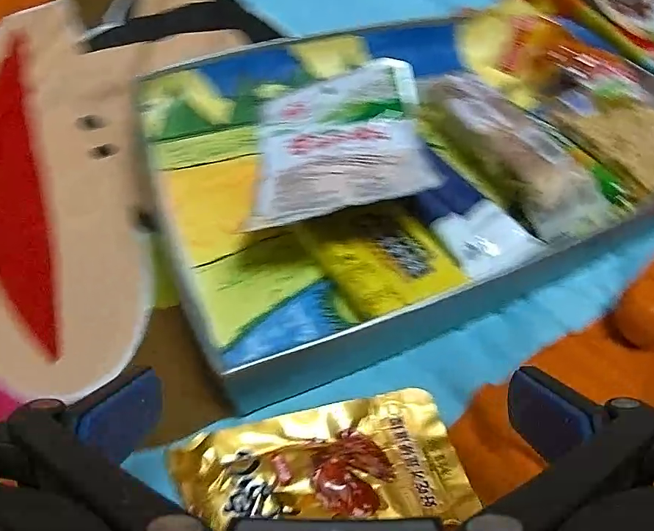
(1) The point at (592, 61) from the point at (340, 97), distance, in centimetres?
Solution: 19.0
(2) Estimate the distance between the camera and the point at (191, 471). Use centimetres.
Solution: 18.5
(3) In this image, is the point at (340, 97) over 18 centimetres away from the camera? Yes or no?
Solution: Yes
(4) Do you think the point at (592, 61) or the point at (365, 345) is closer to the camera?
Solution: point at (365, 345)
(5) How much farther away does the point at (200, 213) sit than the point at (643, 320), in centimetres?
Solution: 8.2
